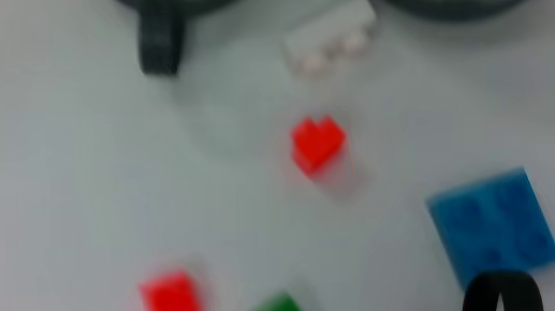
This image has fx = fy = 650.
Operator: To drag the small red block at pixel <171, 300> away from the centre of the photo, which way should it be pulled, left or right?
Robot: left
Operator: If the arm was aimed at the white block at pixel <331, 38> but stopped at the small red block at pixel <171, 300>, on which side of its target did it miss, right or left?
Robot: left
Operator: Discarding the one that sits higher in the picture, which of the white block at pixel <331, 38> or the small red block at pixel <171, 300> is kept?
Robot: the small red block
